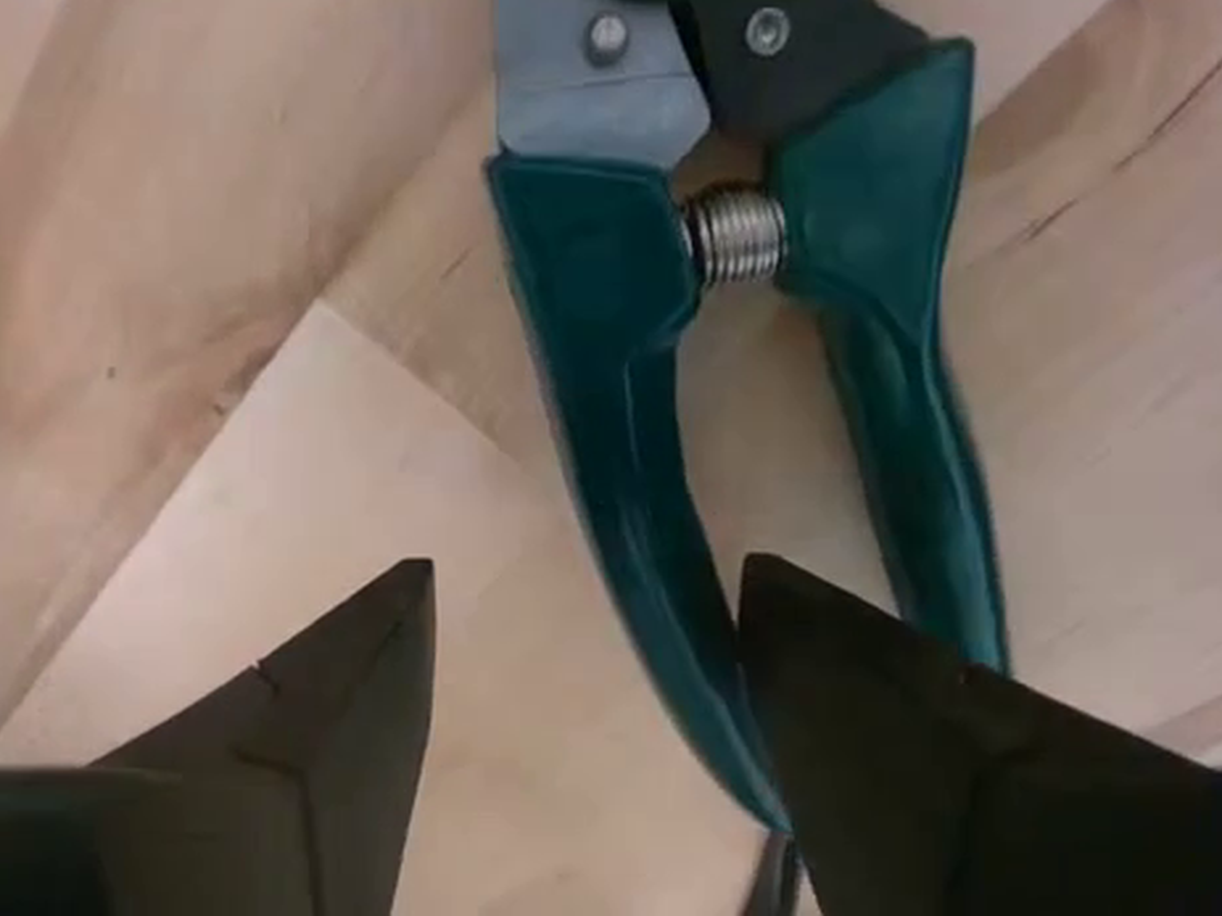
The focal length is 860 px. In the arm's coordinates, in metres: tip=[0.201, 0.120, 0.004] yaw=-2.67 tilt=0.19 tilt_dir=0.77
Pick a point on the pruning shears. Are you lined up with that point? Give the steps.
Pruning shears: pixel (618, 318)
Going straight down, the gripper lands at: (594, 593)
Error right in the image ~ 0.001 m
Error up in the image ~ 0.038 m
Image right, in the arm's axes = (cos(yaw), sin(yaw)) = (cos(-2.67), sin(-2.67)) = (-0.891, -0.454)
Image up, in the arm's axes = (-sin(yaw), cos(yaw)) = (0.454, -0.891)
Move = error right * image right + error up * image up = 0.001 * (-0.891, -0.454) + 0.038 * (0.454, -0.891) = (0.016, -0.034) m
New position = tip + move = (0.201, 0.120) + (0.016, -0.034) = (0.217, 0.086) m
Distance to move = sqrt(0.016**2 + (-0.034)**2) = 0.038 m
Lined up (within 0.02 m)? 0.038 >= 0.02, so no
